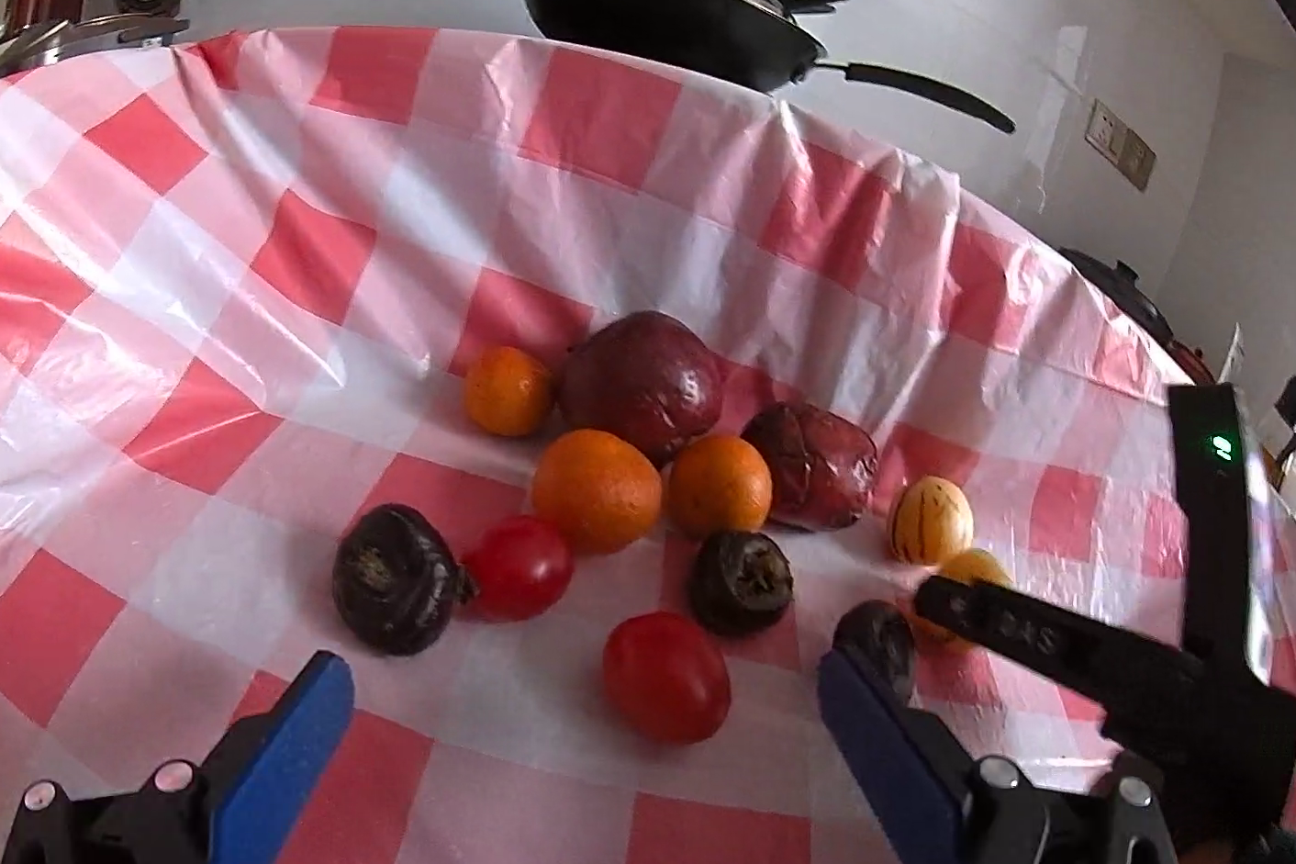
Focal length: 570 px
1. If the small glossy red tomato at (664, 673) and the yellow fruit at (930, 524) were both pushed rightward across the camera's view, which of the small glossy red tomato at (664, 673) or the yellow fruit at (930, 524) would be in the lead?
the yellow fruit
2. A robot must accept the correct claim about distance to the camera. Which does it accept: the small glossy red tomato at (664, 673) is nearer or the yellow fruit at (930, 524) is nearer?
the small glossy red tomato is nearer
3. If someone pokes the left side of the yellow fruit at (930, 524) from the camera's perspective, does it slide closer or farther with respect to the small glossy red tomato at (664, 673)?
farther
